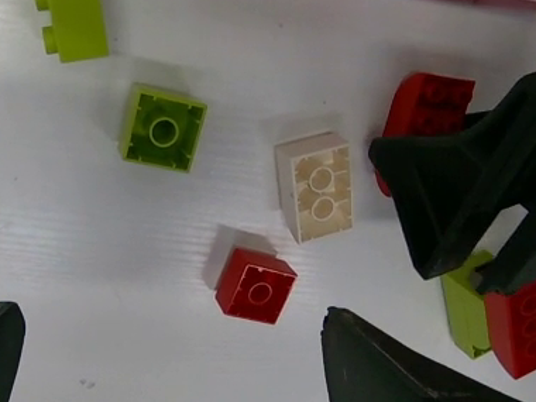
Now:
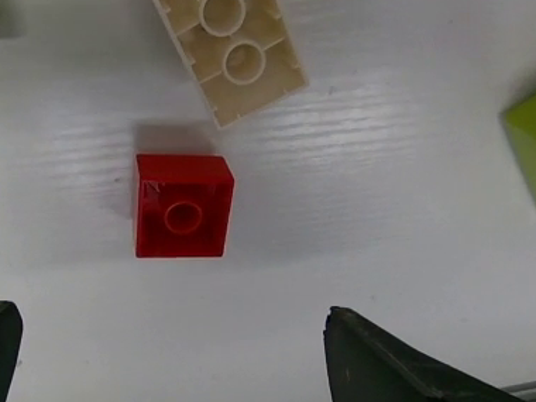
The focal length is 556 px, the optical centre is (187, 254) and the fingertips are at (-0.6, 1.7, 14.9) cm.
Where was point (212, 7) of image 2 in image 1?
[317, 176]
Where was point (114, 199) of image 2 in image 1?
[207, 275]
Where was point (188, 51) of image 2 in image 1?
[298, 195]
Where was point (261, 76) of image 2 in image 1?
[330, 218]
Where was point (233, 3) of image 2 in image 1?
[327, 176]
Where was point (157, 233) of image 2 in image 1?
[242, 300]
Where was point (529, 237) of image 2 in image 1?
[443, 353]
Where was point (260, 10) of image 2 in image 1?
[339, 183]
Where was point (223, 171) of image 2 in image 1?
[290, 269]
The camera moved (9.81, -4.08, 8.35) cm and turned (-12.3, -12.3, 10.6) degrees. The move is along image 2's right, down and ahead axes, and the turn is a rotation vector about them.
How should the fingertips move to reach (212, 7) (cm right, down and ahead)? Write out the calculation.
In image 1: (317, 176)
Lens distortion: small
Without the rotation = (317, 176) rotated by (12.3, 12.3, -10.6) degrees = (433, -1)
Shift in x = 433 - 212 = 221 px
Pixels from centre = 433 - 187 = 246 px
Depth = (focal length · move right - pixels from centre · move ahead) / shift = (556 · 9.81 - 246 · 8.35) / 221 = (5454.36 - 2054.1) / 221 = 3400.26 / 221 = 15.4 cm
Right of the camera = (x - centre x) · depth / focal length = (212 - 187) · 15.4 / 556 = 0.7 cm
Down from the camera = (y - centre y) · depth / focal length = (7 - 254) · 15.4 / 556 = -6.8 cm
Offset = (right, down, depth) - fingertips = (0.7, -6.8, 15.4) - (-0.6, 1.7, 14.9) = (1.3, -8.5, 0.5) cm
Would the fingertips close on that exact spot? no
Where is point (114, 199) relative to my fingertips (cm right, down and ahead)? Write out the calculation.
In image 1: (207, 275)
Lens distortion: small
Without the rotation = (207, 275) rotated by (12.3, 12.3, -10.6) degrees = (323, 138)
Shift in x = 323 - 114 = 209 px
Pixels from centre = 323 - 187 = 136 px
Depth = (focal length · move right - pixels from centre · move ahead) / shift = (556 · 9.81 - 136 · 8.35) / 209 = (5454.36 - 1135.6) / 209 = 4318.76 / 209 = 20.7 cm
Right of the camera = (x - centre x) · depth / focal length = (114 - 187) · 20.7 / 556 = -2.7 cm
Down from the camera = (y - centre y) · depth / focal length = (199 - 254) · 20.7 / 556 = -2.0 cm
Offset = (right, down, depth) - fingertips = (-2.7, -2.0, 20.7) - (-0.6, 1.7, 14.9) = (-2.1, -3.7, 5.8) cm
Would the fingertips close on that exact spot? no
